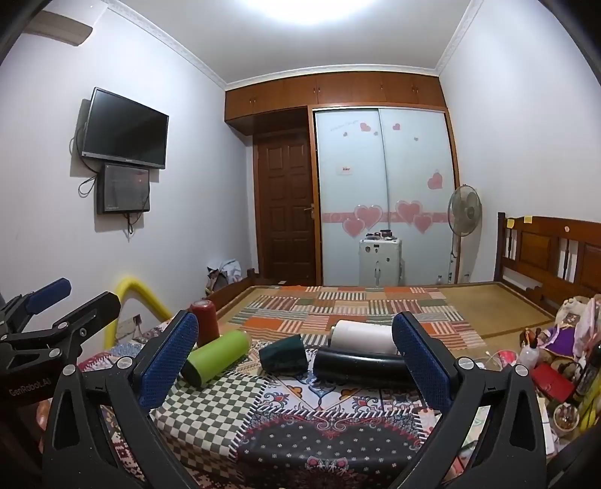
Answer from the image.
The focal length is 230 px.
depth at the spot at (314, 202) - 231.2 cm
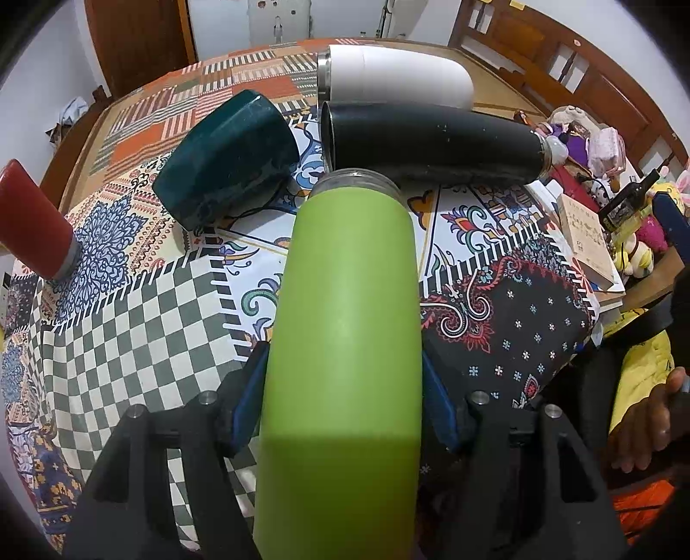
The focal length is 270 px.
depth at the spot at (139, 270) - 15.2 cm
